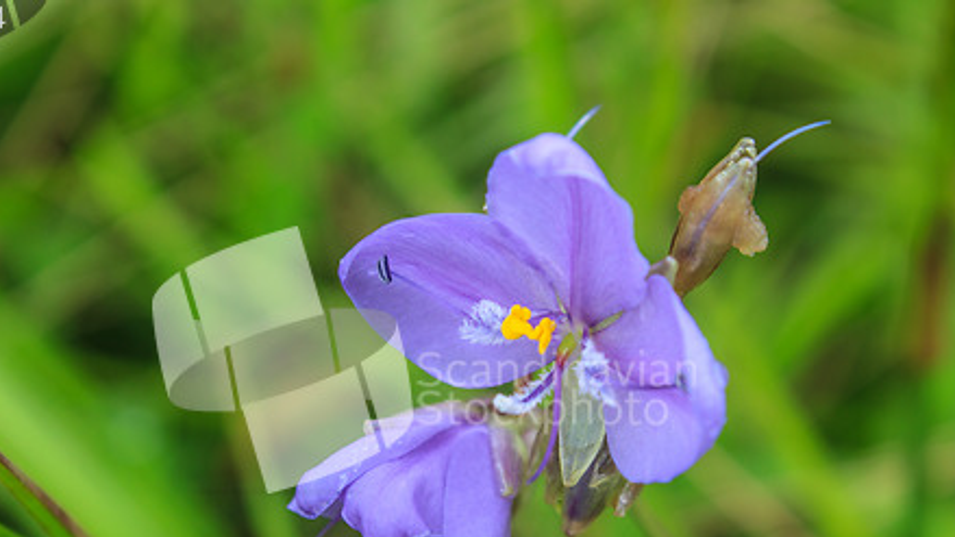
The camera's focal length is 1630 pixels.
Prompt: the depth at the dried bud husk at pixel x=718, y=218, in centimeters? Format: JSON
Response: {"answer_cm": 12.3}

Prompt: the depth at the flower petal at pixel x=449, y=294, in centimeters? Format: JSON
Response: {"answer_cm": 12.7}

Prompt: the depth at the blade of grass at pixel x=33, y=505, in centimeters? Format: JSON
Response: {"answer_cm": 12.5}

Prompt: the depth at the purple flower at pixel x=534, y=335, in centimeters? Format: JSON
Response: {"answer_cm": 12.6}

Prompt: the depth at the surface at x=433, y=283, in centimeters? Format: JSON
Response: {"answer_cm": 12.6}

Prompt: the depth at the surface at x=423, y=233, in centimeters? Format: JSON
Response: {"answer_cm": 12.1}

